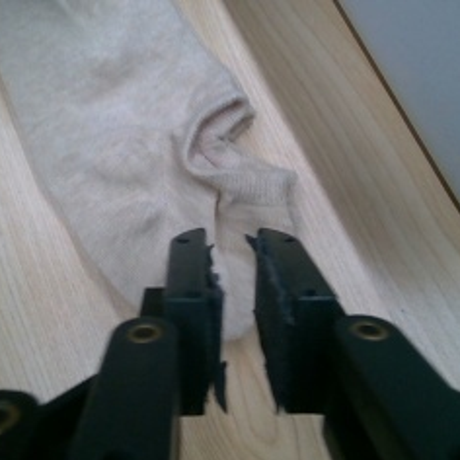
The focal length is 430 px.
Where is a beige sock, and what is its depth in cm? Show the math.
Position in the image: (131, 112)
Opposite edges: (55, 205), (237, 84)
Size in pixels = √((237 − 55)² + (205 − 84)²) = 219 px
Real size ≈ 9.0 cm
Depth = focal length × real size ÷ size in pixels = 430 × 9.0 ÷ 219 = 17.7 cm
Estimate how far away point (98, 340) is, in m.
0.159
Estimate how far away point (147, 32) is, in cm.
18.4
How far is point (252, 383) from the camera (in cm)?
15.6
